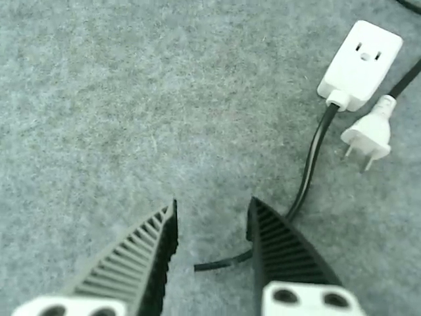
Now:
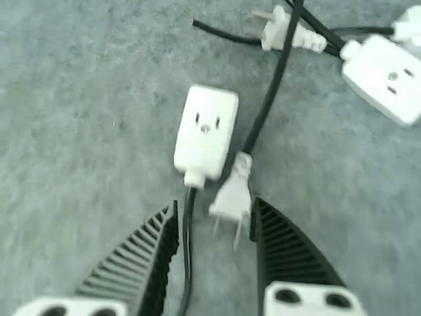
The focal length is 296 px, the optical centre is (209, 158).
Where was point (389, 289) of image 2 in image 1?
out of view
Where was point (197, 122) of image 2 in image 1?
[357, 50]
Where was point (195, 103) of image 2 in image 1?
[360, 34]
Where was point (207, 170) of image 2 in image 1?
[356, 93]
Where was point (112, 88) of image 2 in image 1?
[270, 11]
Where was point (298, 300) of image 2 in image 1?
on the gripper
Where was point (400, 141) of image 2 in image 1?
out of view
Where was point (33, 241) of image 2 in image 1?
[166, 114]
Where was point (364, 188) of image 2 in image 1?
out of view
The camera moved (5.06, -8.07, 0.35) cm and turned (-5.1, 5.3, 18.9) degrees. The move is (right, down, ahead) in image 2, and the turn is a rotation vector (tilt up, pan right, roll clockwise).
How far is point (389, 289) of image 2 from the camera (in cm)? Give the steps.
In image 1: out of view, so can't triangulate
Estimated depth ≈ 16.6 cm
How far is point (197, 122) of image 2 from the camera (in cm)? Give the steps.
In image 1: (357, 50)
Lens distortion: small
Corrected for the turn = (357, 50) rotated by (5.1, -5.3, -18.9) degrees = (283, -15)
Disparity in y = -15 - 122 = -137 px
Pixels from centre = -15 - 158 = -173 px
Depth = (focal length × move down - pixels from centre × move ahead) / disparity = (296 × (-8.07) - (-173) × 0.35) / (-137) = (-2388.72 - (-60.55)) / (-137) = -2328.17 / (-137) = 17.0 cm
